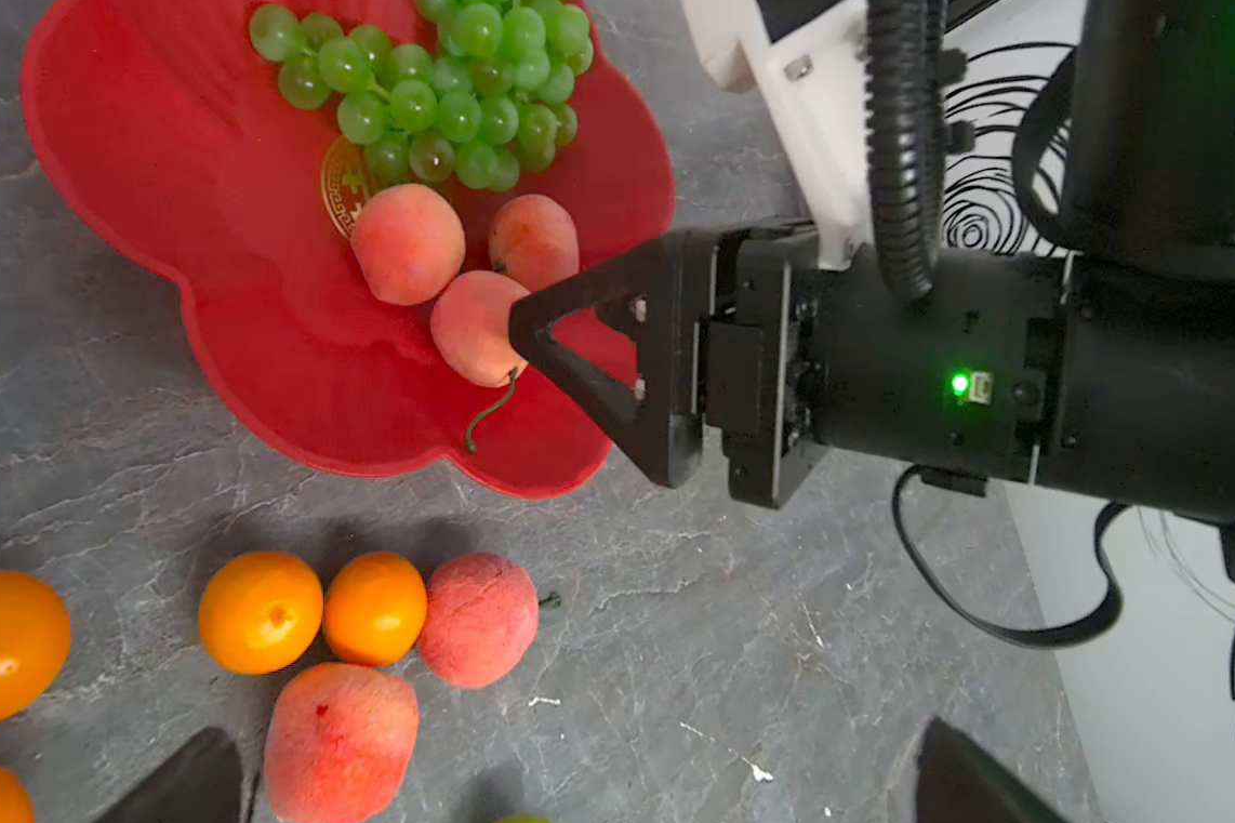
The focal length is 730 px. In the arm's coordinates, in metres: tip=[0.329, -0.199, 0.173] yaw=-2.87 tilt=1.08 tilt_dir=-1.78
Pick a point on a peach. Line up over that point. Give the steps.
Peach: at (341, 742)
Spot straight below the gripper: (208, 724)
Error right in the image ~ 0.025 m
Error up in the image ~ -0.004 m
Image right, in the arm's axes = (cos(yaw), sin(yaw)) = (cos(-2.87), sin(-2.87)) = (-0.963, -0.268)
Image up, in the arm's axes = (-sin(yaw), cos(yaw)) = (0.268, -0.963)
Move = error right * image right + error up * image up = 0.025 * (-0.963, -0.268) + (-0.004) * (0.268, -0.963) = (-0.025, -0.003) m
New position = tip + move = (0.329, -0.199) + (-0.025, -0.003) = (0.304, -0.202) m
Distance to move = sqrt((-0.025)**2 + (-0.003)**2) = 0.025 m
Lined up already (within 0.02 m)? 0.025 >= 0.02, so no
